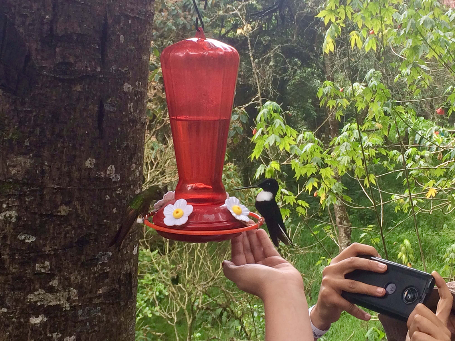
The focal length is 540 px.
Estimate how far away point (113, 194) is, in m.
0.615
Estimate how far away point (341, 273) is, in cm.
70.0
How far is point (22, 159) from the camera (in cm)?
57.8
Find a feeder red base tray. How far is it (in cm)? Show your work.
Pixel: (203, 233)
Edges: (143, 223), (263, 223)
Size in the image = 263 - 143 = 120 px
Actual size: about 14.1 cm
Depth = focal length * actual size / size in the image = 540 * 14.1 / 120 = 63.5 cm
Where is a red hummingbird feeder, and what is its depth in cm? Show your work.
Pixel: (201, 142)
Edges: (199, 29), (203, 242)
Size in the image = sqrt((203 - 199)^2 + (242 - 29)^2) = 213 px
Actual size: about 29.7 cm
Depth = focal length * actual size / size in the image = 540 * 29.7 / 213 = 75.3 cm
